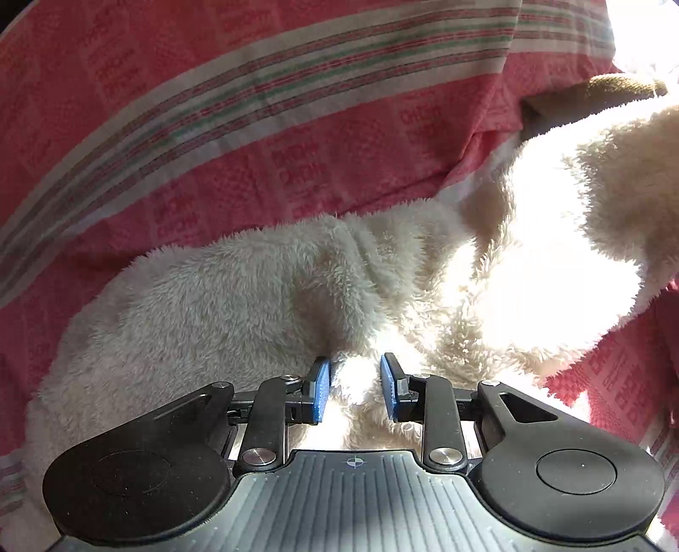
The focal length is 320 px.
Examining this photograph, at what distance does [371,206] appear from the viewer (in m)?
0.232

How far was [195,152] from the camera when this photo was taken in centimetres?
21.8

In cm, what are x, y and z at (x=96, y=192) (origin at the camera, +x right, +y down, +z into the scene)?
(-22.9, -8.6, 20.6)

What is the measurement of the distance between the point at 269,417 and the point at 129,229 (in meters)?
0.238

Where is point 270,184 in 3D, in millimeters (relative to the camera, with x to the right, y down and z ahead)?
(-64, -82, 237)

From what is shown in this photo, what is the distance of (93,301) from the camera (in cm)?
17.1

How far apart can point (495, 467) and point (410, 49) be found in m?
0.278

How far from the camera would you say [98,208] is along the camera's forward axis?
212 millimetres

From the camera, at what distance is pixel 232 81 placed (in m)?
0.195

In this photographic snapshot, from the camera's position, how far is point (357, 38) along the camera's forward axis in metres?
0.193

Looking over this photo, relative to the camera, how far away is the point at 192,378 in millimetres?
140

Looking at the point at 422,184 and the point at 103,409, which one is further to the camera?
the point at 422,184

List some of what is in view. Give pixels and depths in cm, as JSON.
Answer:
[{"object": "white fluffy fleece garment", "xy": [212, 306], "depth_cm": 15.2}]

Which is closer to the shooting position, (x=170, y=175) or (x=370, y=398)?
(x=370, y=398)

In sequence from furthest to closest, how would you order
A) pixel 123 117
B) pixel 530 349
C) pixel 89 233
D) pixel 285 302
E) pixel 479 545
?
pixel 89 233
pixel 123 117
pixel 285 302
pixel 530 349
pixel 479 545

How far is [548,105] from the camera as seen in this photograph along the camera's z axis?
0.234 metres

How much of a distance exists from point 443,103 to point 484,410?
24.3 centimetres

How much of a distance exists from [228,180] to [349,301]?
0.530 ft
